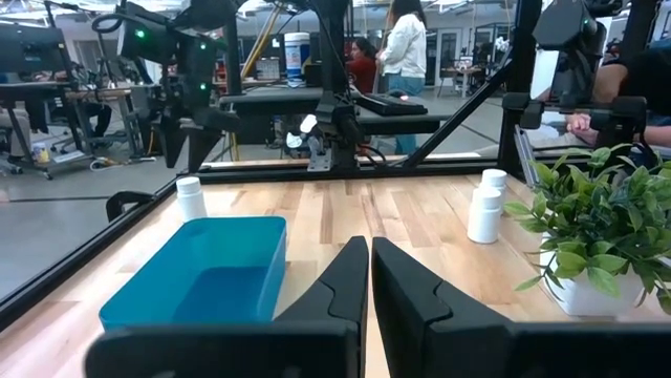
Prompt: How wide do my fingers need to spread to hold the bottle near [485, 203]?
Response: It's about 0.041 m across.

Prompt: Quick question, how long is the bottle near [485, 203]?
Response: I make the bottle near [485, 203] about 0.083 m.

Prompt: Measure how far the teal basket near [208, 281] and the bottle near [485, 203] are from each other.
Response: Close to 0.393 m.

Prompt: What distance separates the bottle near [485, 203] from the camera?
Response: Looks like 0.483 m.

